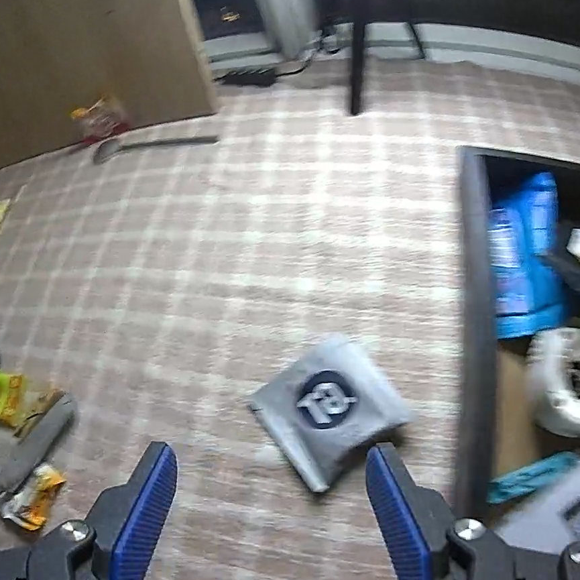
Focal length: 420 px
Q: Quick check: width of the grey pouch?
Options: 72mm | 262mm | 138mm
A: 72mm
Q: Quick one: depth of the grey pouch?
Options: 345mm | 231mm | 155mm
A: 231mm
